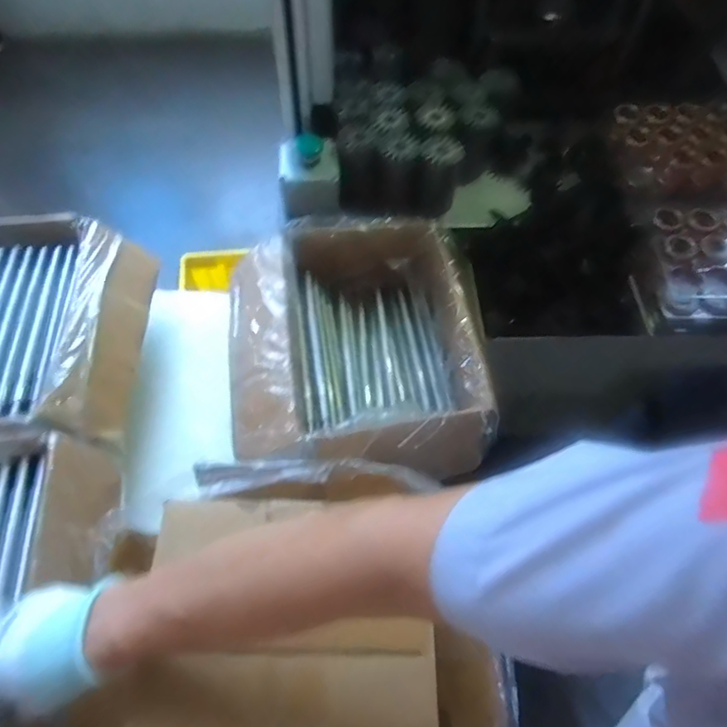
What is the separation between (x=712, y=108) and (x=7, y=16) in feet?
8.622

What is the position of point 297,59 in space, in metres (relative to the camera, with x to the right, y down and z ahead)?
(-0.078, -0.361, 0.630)

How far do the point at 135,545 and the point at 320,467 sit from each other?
0.202m

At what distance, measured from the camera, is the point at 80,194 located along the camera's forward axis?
204.4cm

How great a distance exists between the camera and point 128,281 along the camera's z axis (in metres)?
0.671

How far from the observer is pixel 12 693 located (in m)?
0.353

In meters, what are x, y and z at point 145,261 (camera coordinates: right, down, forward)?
(-0.284, -0.133, 0.691)

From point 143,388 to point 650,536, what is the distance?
0.626 m

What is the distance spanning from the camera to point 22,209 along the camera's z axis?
79.55 inches

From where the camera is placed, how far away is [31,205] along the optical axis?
2.030 metres

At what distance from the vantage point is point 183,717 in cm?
37.9

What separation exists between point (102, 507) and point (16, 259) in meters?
0.347

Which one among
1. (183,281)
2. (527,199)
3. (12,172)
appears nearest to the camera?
(527,199)

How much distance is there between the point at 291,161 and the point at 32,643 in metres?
0.558

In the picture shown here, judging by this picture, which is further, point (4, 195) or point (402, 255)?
point (4, 195)

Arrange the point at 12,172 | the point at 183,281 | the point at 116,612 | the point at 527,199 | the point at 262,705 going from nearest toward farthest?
the point at 116,612 < the point at 262,705 < the point at 527,199 < the point at 183,281 < the point at 12,172

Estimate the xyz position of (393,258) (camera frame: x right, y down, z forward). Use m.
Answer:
(0.039, -0.135, 0.683)

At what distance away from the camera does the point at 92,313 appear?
24.23 inches

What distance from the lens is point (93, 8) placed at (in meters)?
2.229

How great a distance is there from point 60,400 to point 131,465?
12.8cm

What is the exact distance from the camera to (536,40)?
28.69 inches

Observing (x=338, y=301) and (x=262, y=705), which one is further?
(x=338, y=301)

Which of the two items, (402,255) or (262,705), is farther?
(402,255)
